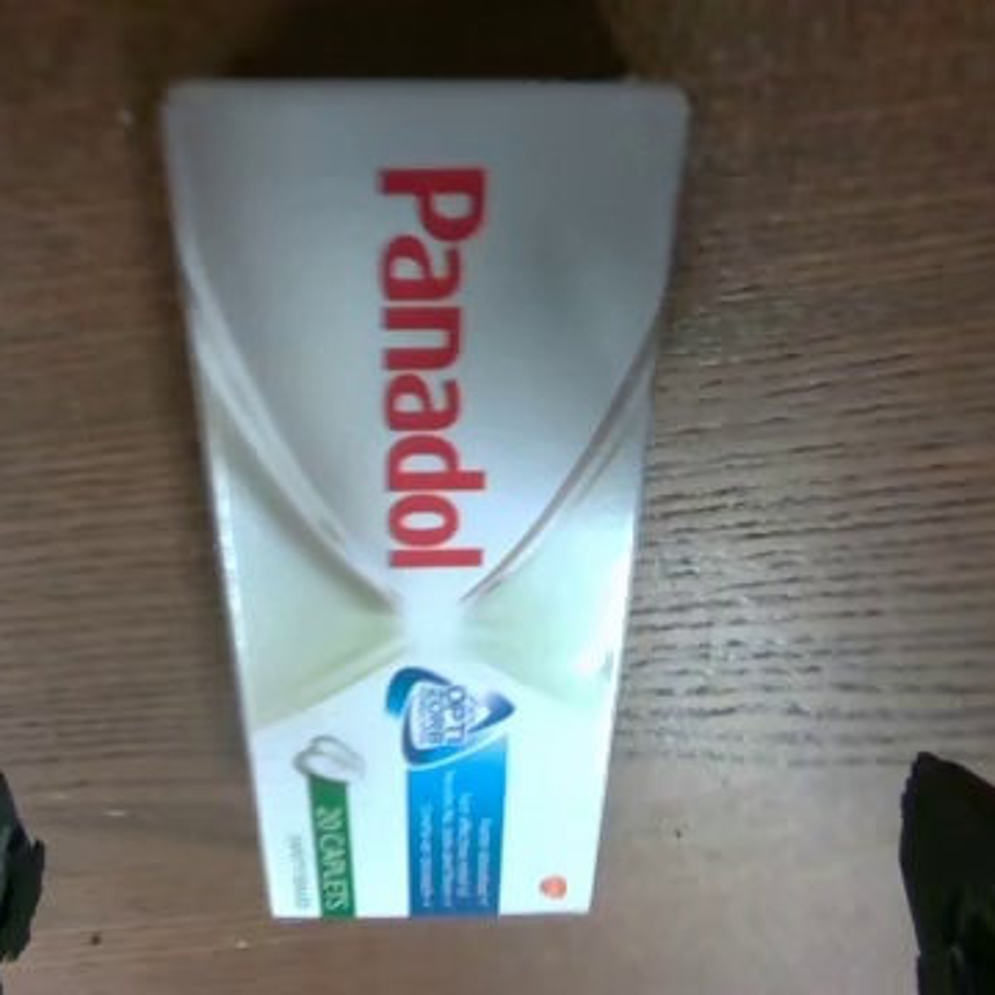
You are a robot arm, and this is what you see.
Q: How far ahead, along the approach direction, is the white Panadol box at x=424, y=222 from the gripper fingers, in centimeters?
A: 2
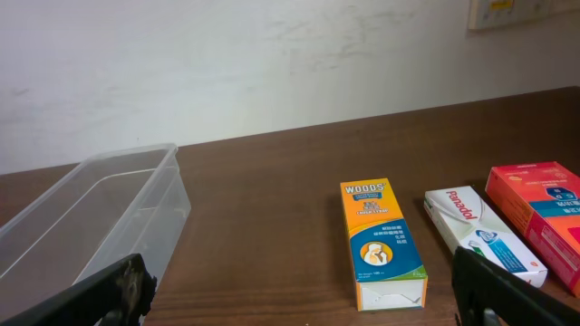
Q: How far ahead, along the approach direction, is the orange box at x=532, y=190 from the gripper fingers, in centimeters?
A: 18
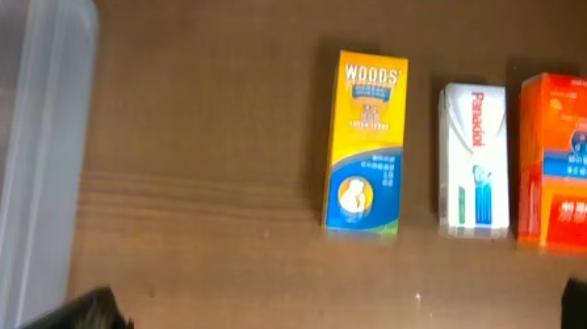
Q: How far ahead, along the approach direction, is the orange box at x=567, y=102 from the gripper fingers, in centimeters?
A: 27
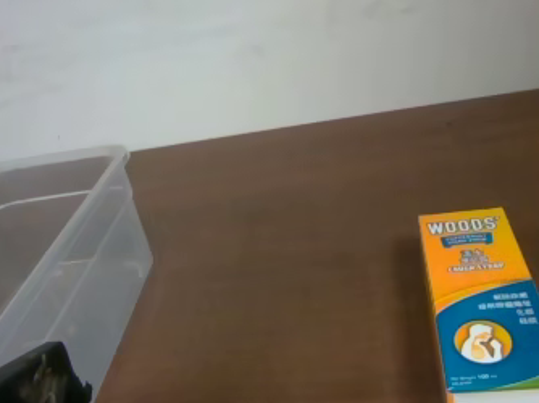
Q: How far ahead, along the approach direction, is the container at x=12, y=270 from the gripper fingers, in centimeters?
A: 28
